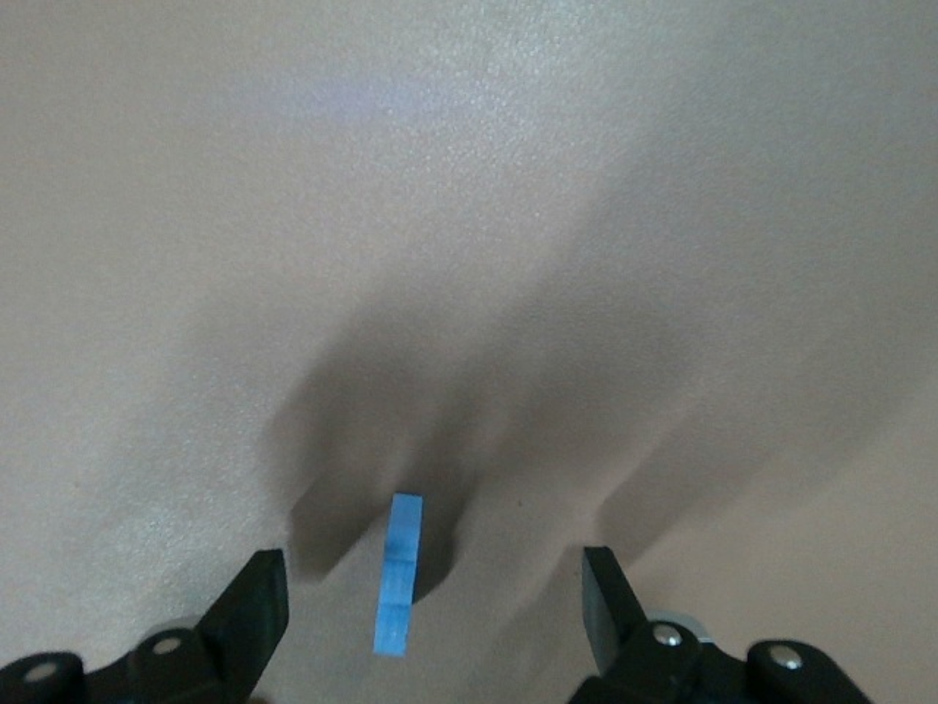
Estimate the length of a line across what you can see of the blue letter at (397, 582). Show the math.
Physical span ≈ 3.9 cm
Endpoints: (388, 656), (409, 493)
Span in pixels = √((409 - 388)² + (656 - 493)²) = 164 px
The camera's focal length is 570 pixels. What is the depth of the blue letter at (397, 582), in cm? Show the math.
Distance from the camera = focal length × physical span / span in pixels = 570 × 3.9 / 164 = 13.6 cm
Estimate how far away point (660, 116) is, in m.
0.135
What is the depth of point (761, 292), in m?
0.143
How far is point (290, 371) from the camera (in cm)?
14.6
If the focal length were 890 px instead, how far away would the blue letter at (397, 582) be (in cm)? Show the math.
Distance from the camera = focal length × physical span / span in pixels = 890 × 3.9 / 164 = 21.2 cm
